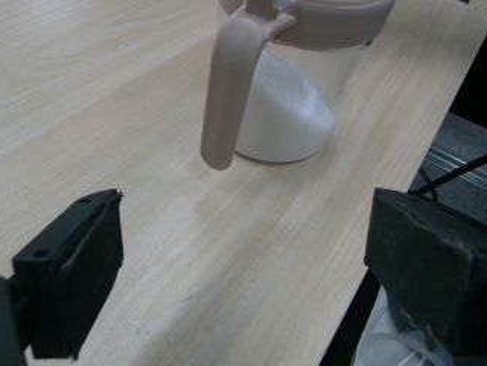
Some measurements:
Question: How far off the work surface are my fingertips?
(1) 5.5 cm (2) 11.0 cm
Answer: (1) 5.5 cm

